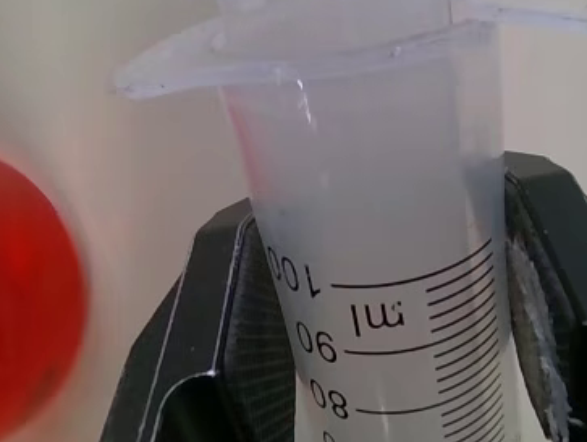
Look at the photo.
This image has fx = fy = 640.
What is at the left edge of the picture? It is a blurry, rounded red object.
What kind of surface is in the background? a plain, pale surface
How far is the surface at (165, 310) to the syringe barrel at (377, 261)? About 0.9 inches apart.
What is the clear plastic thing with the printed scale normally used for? measuring and dispensing liquids
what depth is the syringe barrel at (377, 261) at Depth: 2.9 inches.
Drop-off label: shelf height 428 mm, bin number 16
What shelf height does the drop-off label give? 428 mm
